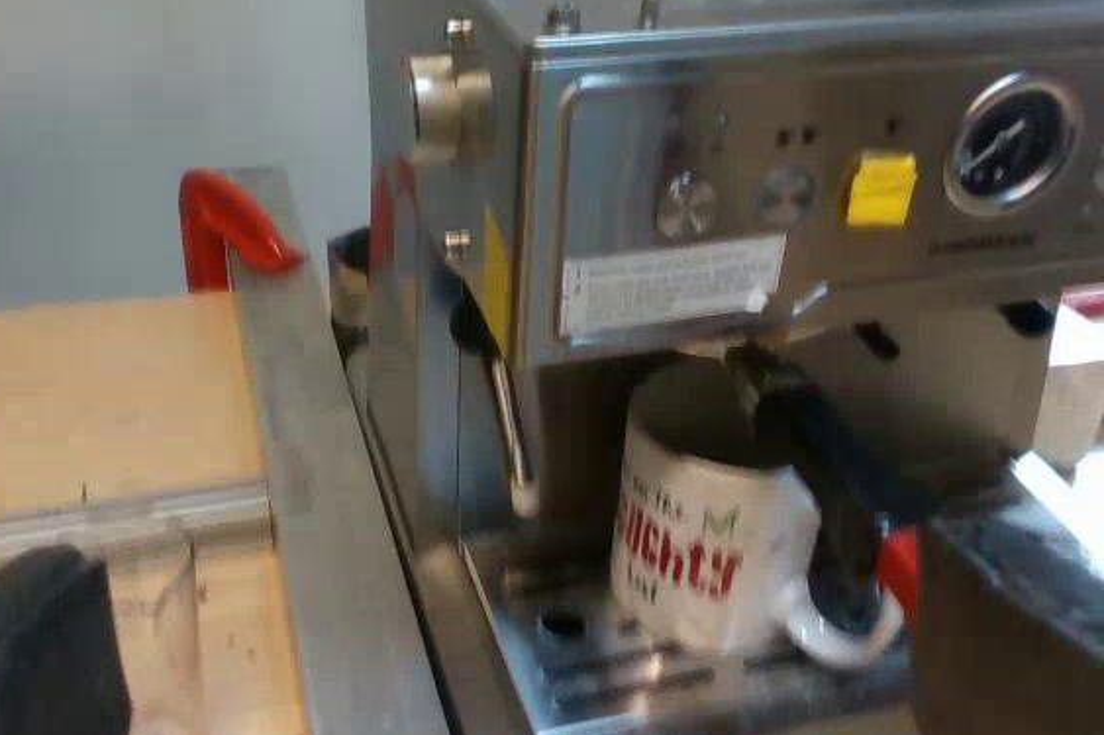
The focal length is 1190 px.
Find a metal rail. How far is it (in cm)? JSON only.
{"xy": [330, 520], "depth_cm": 54.1}
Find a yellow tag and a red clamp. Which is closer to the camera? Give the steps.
Yellow tag: pixel (883, 187), depth ≈ 34.8 cm
Red clamp: pixel (226, 224), depth ≈ 77.3 cm
Depths: 34.8 < 77.3
Closer to the camera: yellow tag
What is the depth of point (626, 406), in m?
0.511
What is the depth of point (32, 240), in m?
1.104
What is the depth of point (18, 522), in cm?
57.8
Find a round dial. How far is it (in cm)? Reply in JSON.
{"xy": [1016, 144], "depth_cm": 36.0}
